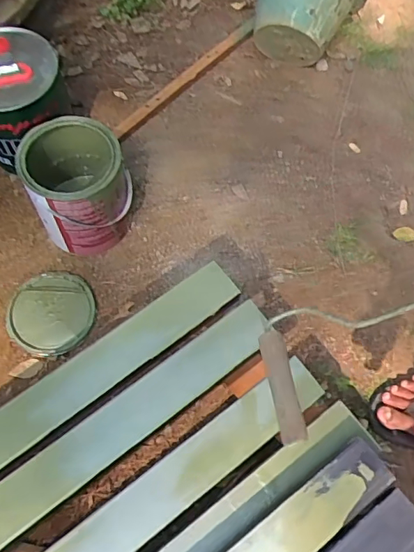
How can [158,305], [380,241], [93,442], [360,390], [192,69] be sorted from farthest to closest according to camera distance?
[192,69]
[380,241]
[360,390]
[158,305]
[93,442]

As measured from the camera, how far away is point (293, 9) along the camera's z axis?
3.292 feet

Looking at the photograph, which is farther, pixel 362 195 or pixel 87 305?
pixel 362 195

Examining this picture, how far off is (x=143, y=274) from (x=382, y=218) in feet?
1.612

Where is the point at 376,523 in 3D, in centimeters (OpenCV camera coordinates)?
(18.2, 26.5, 53.7)

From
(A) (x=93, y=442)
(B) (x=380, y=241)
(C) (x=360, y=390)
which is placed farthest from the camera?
(B) (x=380, y=241)

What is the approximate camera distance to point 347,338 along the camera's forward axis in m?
0.913

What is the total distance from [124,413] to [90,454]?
57mm

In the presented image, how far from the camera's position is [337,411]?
2.069 ft

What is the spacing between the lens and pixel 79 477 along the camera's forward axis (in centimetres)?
55.9

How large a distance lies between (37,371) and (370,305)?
2.002ft

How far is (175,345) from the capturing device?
609 mm

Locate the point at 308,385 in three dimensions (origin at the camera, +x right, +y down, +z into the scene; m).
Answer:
(0.121, 0.131, 0.600)

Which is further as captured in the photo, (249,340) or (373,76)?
(373,76)

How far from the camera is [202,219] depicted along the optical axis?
1.005 metres

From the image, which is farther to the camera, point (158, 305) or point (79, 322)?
point (79, 322)

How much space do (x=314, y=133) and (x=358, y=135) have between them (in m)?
0.100

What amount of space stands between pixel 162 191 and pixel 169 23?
467 millimetres

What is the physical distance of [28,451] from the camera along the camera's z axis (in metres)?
0.563

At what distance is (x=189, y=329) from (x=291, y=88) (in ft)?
2.458

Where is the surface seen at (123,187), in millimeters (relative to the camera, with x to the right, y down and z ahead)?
(-144, -153, 887)

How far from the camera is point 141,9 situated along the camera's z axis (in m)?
1.209

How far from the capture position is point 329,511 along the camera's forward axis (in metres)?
0.541
